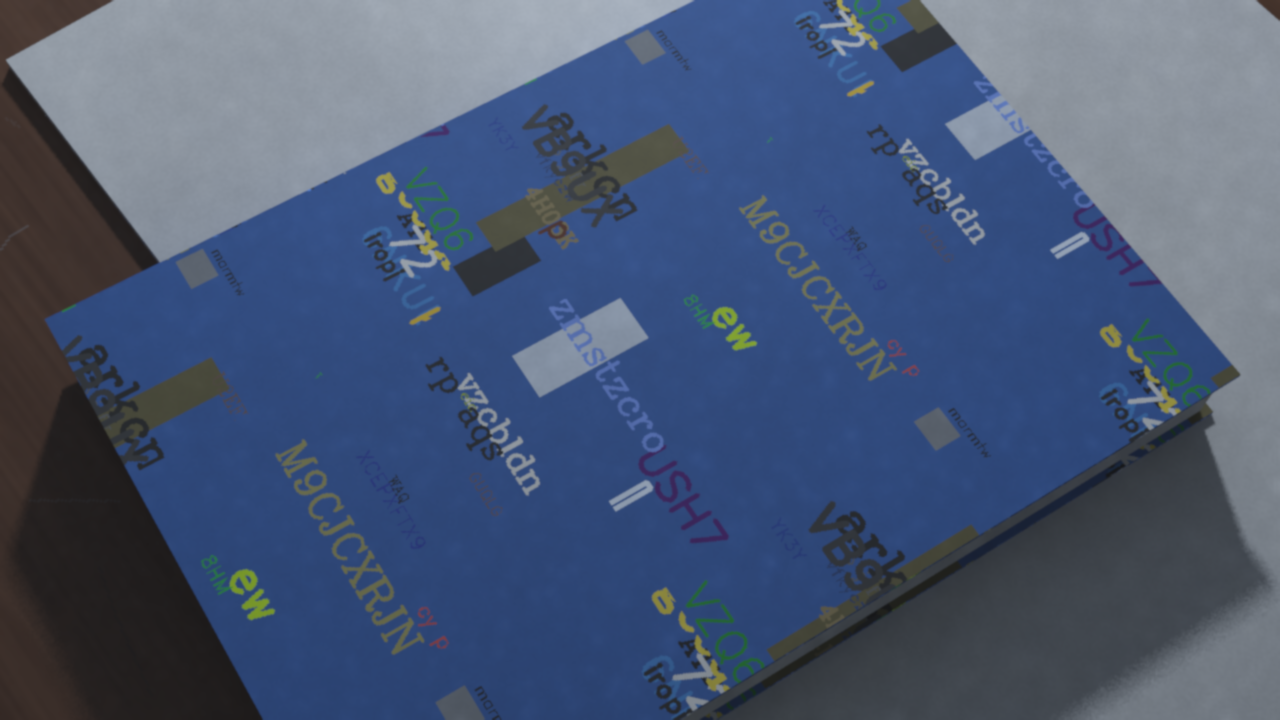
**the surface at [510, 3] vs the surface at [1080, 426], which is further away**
The surface at [510, 3]

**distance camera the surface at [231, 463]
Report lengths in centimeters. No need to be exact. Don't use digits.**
Thirty-one centimetres

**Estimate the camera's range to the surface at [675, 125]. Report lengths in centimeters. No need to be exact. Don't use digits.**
Thirty-five centimetres

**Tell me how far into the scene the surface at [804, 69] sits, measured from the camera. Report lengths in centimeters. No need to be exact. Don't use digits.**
Thirty-five centimetres

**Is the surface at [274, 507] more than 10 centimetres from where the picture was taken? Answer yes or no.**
Yes

